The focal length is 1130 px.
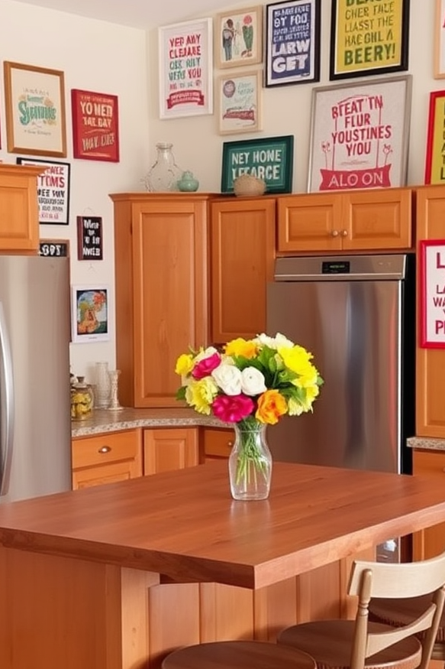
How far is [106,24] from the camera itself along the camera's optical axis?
6311mm

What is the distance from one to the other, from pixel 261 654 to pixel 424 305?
2.47m

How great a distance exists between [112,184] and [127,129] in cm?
35

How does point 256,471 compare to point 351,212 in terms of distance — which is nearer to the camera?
point 256,471

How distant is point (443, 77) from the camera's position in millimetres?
5275

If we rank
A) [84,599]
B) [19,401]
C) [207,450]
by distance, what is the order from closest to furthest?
[84,599], [19,401], [207,450]

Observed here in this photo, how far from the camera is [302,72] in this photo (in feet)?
19.1

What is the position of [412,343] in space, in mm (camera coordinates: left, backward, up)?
(-868, -5136, -42)

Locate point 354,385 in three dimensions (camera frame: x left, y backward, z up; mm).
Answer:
(-603, -5136, -234)

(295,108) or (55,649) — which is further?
(295,108)

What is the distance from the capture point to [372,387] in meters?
5.09

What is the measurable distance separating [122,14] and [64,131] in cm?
73

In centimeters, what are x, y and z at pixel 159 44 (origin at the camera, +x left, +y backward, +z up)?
(36, -645, 165)

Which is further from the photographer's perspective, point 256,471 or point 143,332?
point 143,332

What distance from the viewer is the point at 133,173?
648cm

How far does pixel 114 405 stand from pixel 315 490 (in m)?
2.74

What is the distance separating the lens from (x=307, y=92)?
5842mm

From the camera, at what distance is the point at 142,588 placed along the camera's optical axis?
289 centimetres

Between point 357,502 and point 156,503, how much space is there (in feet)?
1.91

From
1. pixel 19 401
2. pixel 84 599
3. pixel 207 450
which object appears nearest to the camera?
pixel 84 599

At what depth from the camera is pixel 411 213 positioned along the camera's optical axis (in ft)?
16.6

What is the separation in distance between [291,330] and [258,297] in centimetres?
46

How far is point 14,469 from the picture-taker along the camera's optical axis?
16.2 feet
